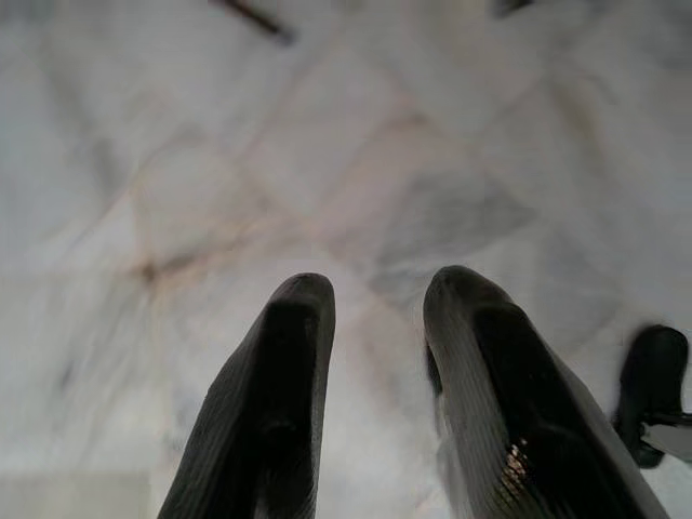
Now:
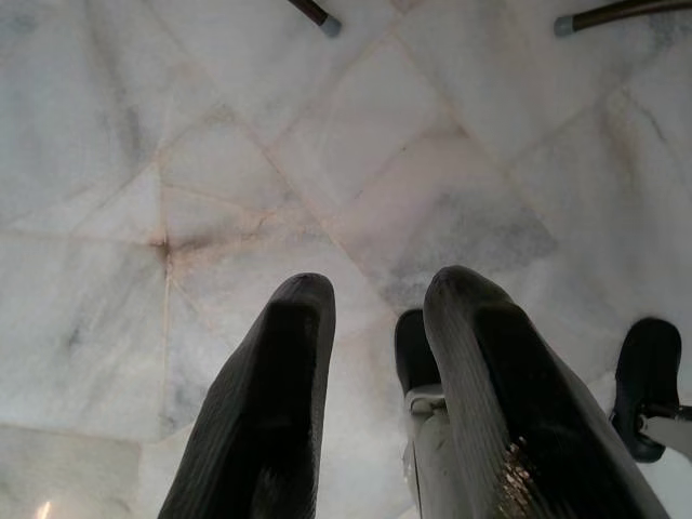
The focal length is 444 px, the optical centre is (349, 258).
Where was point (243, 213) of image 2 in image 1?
[222, 226]
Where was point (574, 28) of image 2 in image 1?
[512, 8]
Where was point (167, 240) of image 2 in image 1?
[149, 264]
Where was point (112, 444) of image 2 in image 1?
[118, 479]
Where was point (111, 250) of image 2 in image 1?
[95, 282]
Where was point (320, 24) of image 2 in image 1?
[272, 37]
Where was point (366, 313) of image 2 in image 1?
[355, 306]
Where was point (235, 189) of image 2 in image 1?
[211, 205]
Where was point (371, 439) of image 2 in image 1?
[379, 432]
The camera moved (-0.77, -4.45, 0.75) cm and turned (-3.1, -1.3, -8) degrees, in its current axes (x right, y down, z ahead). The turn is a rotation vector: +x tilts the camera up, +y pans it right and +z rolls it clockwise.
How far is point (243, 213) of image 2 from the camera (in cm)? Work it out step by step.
In image 1: (222, 226)
Lens distortion: small
Without the rotation = (222, 226) rotated by (3.1, 1.3, 8) degrees = (239, 185)
Parallax in y = 185 - 213 = -28 px
Pixels from centre = 185 - 258 = -73 px
Depth = (focal length * move down - pixels from centre * move ahead) / parallax = (444 * (-4.45) - (-73) * 0.75) / (-28) = (-1975.8 - (-54.75)) / (-28) = -1921.05 / (-28) = 68.6 cm
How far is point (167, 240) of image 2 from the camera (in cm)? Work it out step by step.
In image 1: (149, 264)
Lens distortion: small
Without the rotation = (149, 264) rotated by (3.1, 1.3, 8) degrees = (163, 213)
Parallax in y = 213 - 240 = -27 px
Pixels from centre = 213 - 258 = -45 px
Depth = (focal length * move down - pixels from centre * move ahead) / parallax = (444 * (-4.45) - (-45) * 0.75) / (-27) = (-1975.8 - (-33.75)) / (-27) = -1942.05 / (-27) = 71.9 cm
